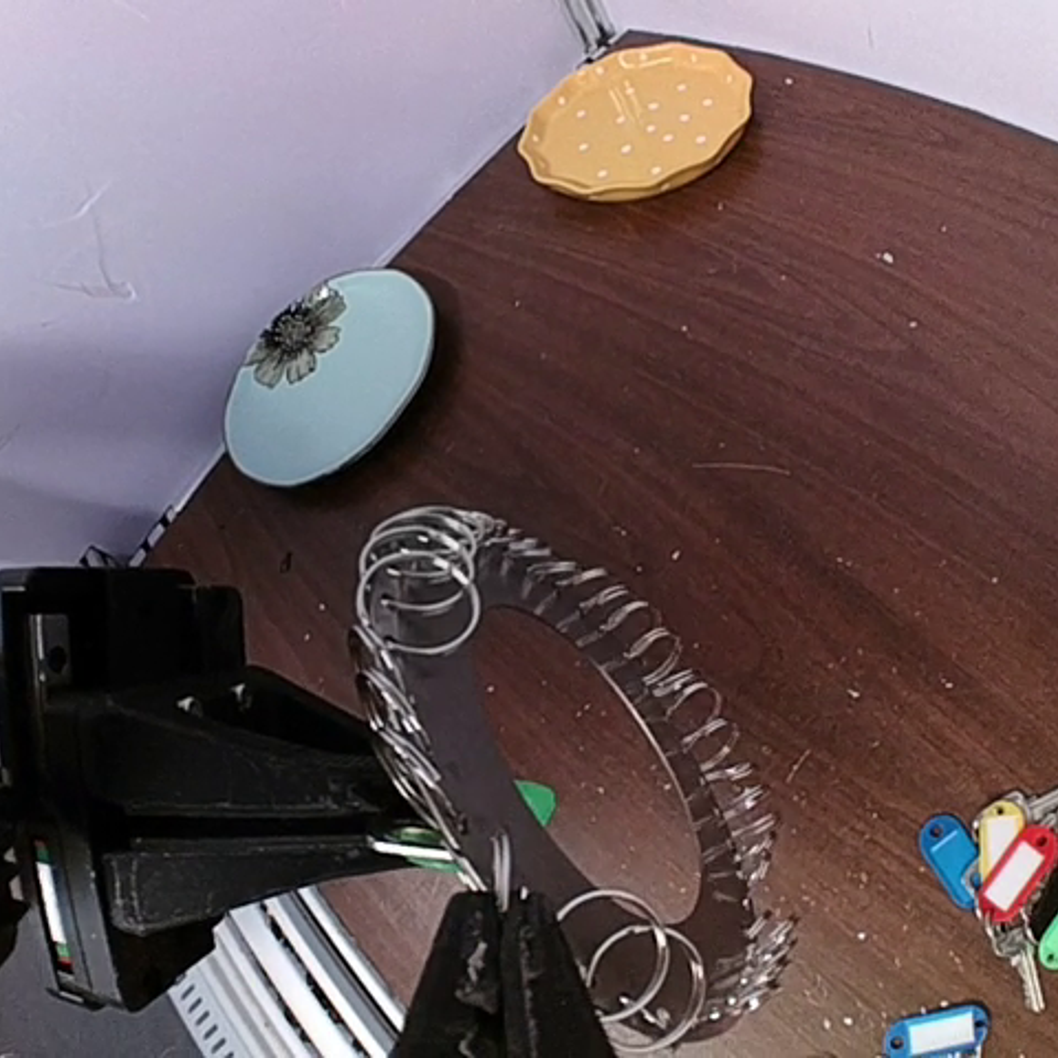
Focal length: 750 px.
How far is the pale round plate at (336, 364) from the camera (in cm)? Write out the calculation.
Physical size ≈ 19.6 cm
Edge pixels: (238, 467), (420, 285)
Size in the image = √((420 - 238)² + (467 - 285)²) = 257 px
Depth = focal length · physical size / size in the image = 750 · 19.6 / 257 = 57.2 cm
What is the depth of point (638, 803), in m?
0.351
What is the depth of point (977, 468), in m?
0.336
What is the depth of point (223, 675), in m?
0.171
